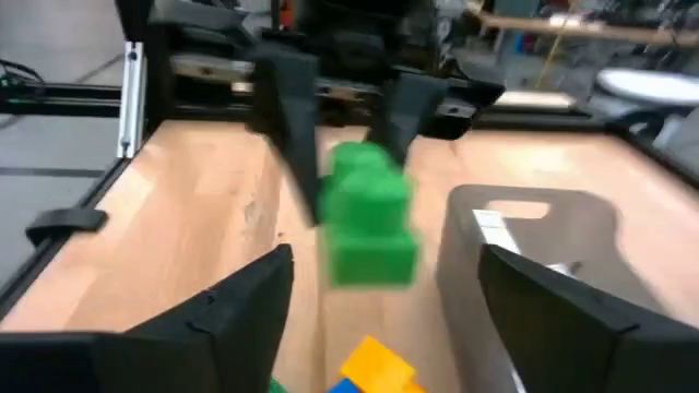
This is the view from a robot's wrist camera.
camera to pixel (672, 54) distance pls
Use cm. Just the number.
232.0

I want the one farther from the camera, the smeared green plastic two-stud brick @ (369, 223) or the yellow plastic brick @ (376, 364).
yellow plastic brick

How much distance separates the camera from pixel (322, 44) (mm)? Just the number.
183

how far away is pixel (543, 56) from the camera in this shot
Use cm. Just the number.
371.3

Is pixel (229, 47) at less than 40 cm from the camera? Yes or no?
Yes.

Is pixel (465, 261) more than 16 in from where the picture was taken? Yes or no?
No.

